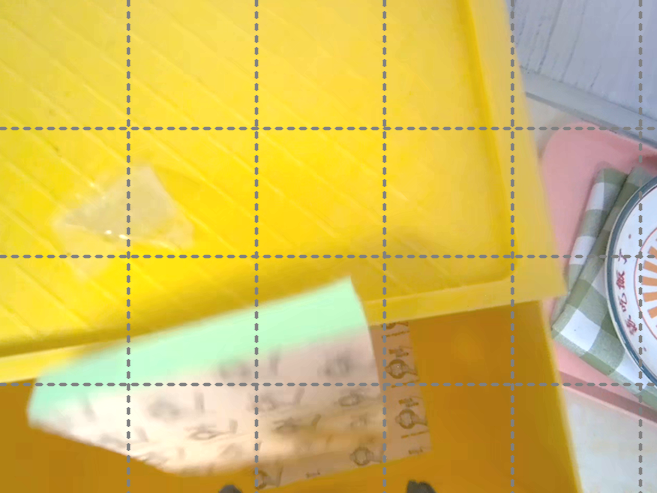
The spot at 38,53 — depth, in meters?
0.112 m
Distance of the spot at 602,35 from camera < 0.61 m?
Yes
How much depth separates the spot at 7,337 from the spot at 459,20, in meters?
0.024 m
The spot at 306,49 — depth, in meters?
0.115 m
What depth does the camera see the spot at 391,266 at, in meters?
0.099 m
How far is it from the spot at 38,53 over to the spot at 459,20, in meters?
0.129 m
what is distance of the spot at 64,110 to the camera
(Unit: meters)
0.109 m
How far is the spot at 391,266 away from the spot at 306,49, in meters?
0.068 m
